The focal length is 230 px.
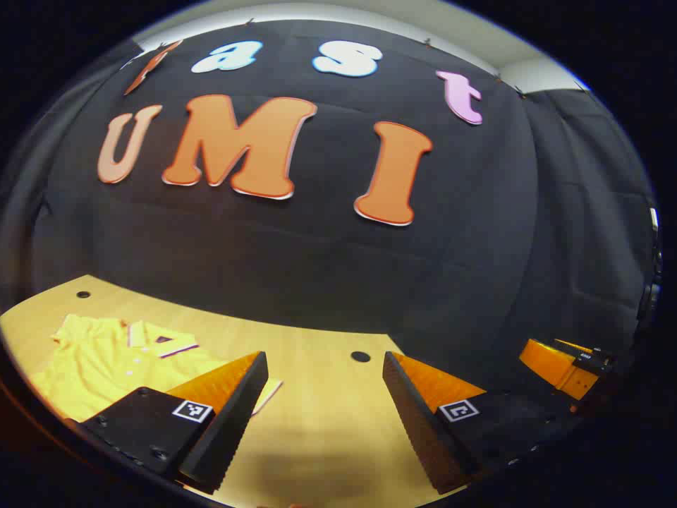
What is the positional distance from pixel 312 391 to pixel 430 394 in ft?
1.218

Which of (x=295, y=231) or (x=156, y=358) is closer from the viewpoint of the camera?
(x=156, y=358)

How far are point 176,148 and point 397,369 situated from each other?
705 millimetres

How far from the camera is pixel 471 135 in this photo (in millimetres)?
471

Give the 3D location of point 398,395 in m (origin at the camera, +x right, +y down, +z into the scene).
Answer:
(0.036, 0.092, 0.104)

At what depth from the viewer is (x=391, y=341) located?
25.09 inches

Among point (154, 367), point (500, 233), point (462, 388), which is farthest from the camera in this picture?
point (500, 233)

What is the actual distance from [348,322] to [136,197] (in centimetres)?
80.2

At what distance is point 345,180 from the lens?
541 mm

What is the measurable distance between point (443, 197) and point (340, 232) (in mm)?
297

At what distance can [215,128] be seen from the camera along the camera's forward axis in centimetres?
44.0

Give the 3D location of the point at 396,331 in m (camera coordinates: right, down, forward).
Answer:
(0.185, 0.275, 0.652)

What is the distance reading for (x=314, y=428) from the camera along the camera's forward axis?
10.24 inches

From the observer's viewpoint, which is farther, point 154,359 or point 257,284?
point 257,284

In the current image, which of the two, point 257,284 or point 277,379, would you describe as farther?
point 257,284

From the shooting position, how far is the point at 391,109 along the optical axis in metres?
0.489

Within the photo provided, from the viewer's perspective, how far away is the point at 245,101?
0.432 meters

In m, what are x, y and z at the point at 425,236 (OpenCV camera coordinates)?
(0.233, -0.053, 0.570)

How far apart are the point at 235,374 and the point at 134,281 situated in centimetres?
74.4

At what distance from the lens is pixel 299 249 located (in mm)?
579

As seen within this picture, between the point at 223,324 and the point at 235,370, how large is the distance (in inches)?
21.10

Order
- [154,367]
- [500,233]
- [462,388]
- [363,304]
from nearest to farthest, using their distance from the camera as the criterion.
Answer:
[462,388] < [154,367] < [500,233] < [363,304]

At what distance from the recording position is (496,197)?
0.487 m
